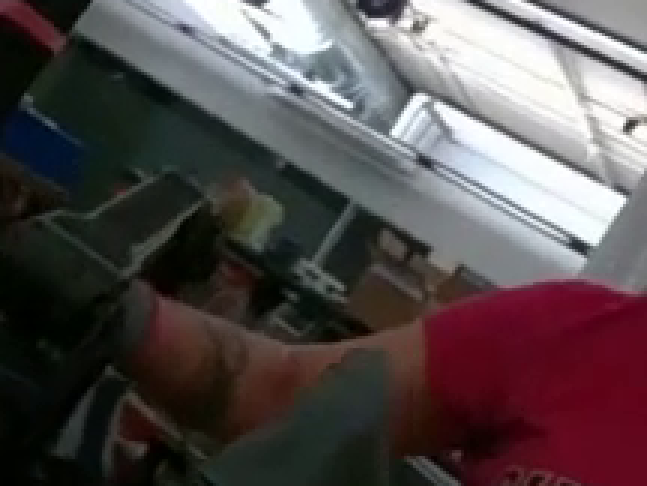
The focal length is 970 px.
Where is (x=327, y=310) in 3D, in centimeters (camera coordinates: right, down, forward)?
(2.1, 19.7, 288.4)

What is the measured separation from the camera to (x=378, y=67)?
510.2 centimetres

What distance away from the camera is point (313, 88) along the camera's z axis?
5089mm

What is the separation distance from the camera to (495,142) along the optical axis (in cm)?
500.6

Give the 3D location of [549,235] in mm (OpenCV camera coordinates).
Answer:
(1179, -38, 4948)

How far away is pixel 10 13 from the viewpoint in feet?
1.894

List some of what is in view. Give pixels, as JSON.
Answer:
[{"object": "person", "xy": [582, 397]}]

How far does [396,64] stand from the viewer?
5149mm

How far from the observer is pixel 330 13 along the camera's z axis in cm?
498.8

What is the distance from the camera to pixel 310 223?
497.6 centimetres

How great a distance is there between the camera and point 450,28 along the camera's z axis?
4.846m
